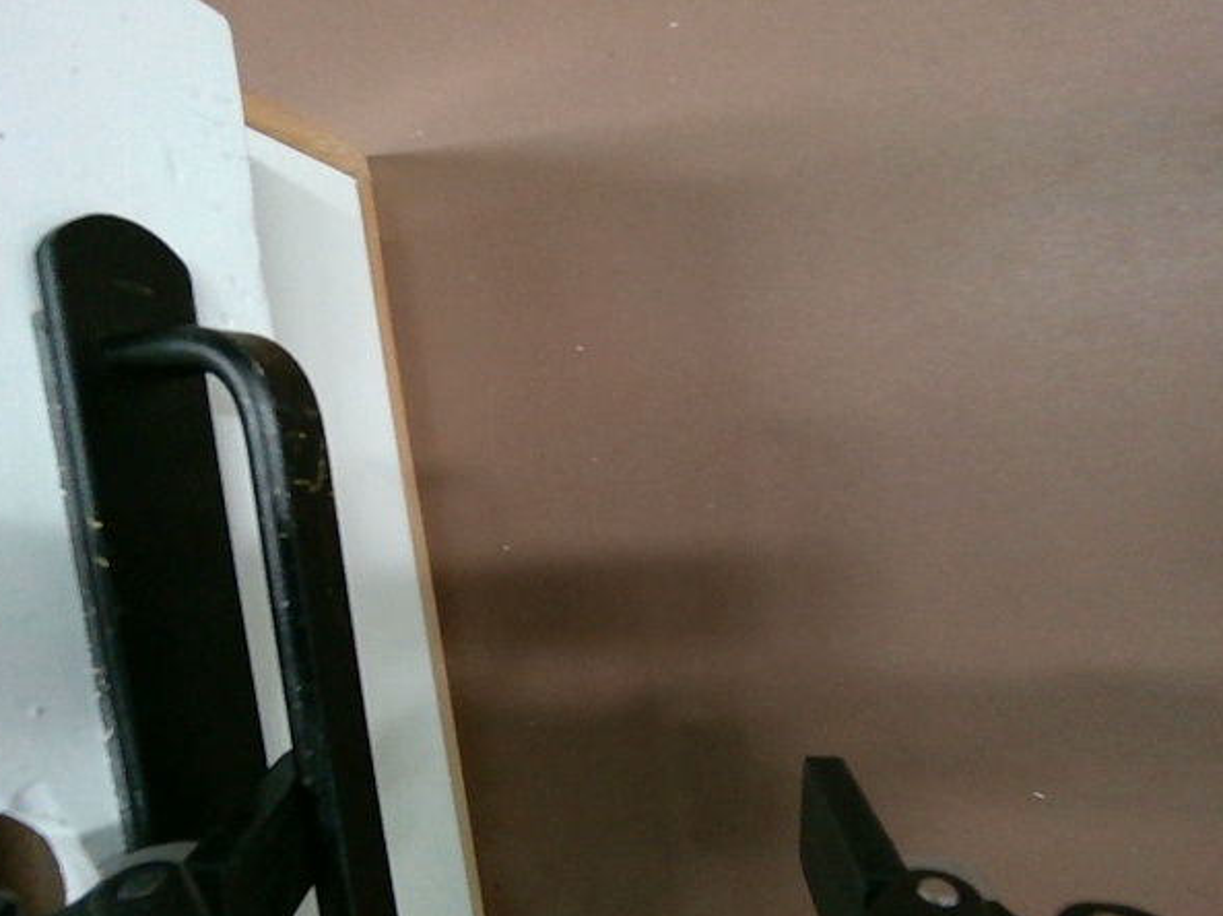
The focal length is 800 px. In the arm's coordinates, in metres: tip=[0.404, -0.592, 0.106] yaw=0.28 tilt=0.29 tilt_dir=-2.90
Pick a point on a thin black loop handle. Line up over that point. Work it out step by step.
Thin black loop handle: pixel (295, 615)
Spot straight below the gripper: (686, 652)
Offset right in the picture ≈ -0.030 m
Offset up in the picture ≈ 0.047 m
Picture right, in the arm's axes = (cos(yaw), sin(yaw)) = (cos(0.28), sin(0.28)) = (0.961, 0.276)
Picture up, in the arm's axes = (-sin(yaw), cos(yaw)) = (-0.276, 0.961)
Move = offset right * picture right + offset up * picture up = -0.030 * (0.961, 0.276) + 0.047 * (-0.276, 0.961) = (-0.042, 0.037) m
New position = tip + move = (0.404, -0.592) + (-0.042, 0.037) = (0.362, -0.555) m
Distance to move = sqrt((-0.042)^2 + 0.037^2) = 0.056 m
Lined up already (within 0.02 m)? 0.056 >= 0.02, so no
